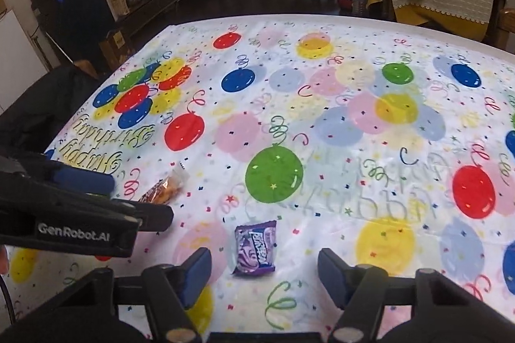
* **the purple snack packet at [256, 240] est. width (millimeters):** 23
